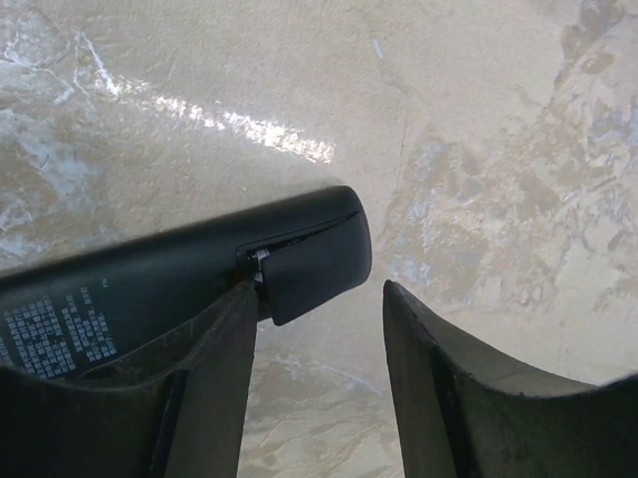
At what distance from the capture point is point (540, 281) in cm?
27.2

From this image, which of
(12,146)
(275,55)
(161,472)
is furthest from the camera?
(275,55)

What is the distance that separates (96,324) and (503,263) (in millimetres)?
212

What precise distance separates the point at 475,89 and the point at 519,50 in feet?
0.118

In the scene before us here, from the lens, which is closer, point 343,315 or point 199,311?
point 199,311

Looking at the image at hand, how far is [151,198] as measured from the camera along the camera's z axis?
0.170 metres

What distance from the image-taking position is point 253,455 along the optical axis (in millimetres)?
210

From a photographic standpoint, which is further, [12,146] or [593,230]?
[593,230]

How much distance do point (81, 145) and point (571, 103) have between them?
257 mm

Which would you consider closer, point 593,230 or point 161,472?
point 161,472

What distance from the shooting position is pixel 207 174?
177mm

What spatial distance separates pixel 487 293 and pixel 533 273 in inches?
1.50

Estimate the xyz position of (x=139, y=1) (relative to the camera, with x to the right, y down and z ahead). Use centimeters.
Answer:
(-6.4, -8.4, 15.5)

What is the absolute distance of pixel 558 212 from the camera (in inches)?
10.51

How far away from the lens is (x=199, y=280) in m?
0.167

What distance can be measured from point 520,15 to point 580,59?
0.054 metres

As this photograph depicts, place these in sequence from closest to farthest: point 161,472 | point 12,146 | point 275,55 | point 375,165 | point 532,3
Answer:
point 161,472, point 12,146, point 275,55, point 375,165, point 532,3

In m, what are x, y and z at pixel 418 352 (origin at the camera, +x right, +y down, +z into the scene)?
(0.022, 0.025, 0.095)

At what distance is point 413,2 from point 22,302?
20.0 centimetres

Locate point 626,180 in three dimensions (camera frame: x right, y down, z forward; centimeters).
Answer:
(20.6, -3.9, 28.9)

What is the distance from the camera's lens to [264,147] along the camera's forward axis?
184mm

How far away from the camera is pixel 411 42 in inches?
8.01

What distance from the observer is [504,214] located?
0.248 m
